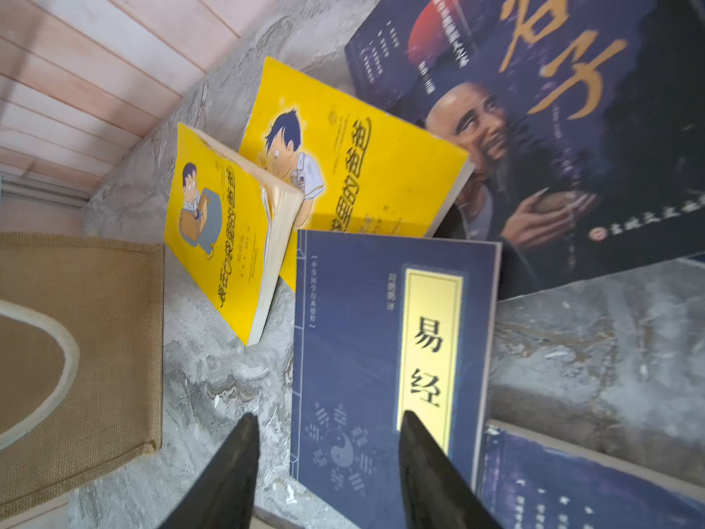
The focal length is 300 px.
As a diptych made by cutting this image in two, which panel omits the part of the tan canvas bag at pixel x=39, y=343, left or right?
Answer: right
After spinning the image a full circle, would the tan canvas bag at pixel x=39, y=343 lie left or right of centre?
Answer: left
